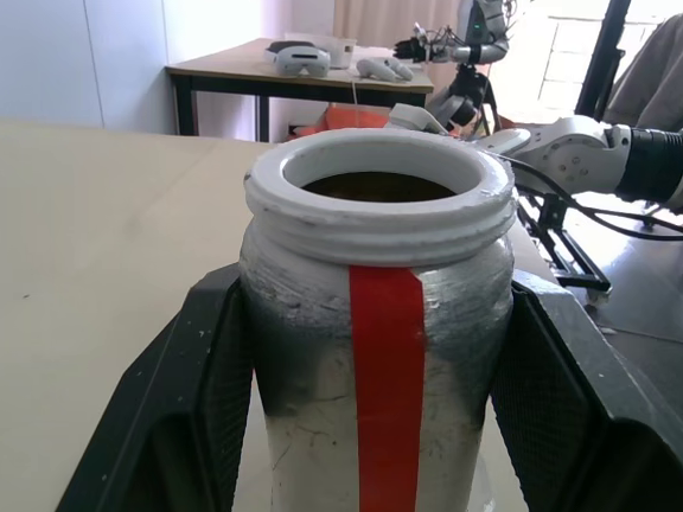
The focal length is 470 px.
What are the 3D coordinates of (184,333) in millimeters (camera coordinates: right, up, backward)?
(-23, -12, -69)

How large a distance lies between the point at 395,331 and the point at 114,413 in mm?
39

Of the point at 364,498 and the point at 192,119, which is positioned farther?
the point at 192,119

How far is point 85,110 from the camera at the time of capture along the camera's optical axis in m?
0.890

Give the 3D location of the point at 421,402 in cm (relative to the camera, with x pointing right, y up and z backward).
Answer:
(1.2, -2.2, -7.2)

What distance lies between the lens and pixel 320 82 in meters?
1.088

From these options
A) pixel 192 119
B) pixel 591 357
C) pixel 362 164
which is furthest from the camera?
pixel 192 119

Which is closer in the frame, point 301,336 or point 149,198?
point 301,336

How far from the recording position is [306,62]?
1.083 metres

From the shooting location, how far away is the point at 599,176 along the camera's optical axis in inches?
14.21

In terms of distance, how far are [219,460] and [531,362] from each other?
0.162 ft

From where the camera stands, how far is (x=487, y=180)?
0.238 feet

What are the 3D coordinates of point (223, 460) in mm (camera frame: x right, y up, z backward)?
(-18, -30, -69)

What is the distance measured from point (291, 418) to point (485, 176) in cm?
5.2

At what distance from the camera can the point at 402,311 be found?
0.064 meters

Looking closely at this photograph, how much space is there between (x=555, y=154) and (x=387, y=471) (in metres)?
0.342

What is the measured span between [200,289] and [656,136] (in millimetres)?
393

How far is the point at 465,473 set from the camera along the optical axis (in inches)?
3.49

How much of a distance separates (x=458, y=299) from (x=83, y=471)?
0.175 feet

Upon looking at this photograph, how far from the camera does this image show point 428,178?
8.6 cm

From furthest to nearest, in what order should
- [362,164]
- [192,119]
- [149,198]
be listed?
[192,119] → [149,198] → [362,164]

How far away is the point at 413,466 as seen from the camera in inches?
3.11
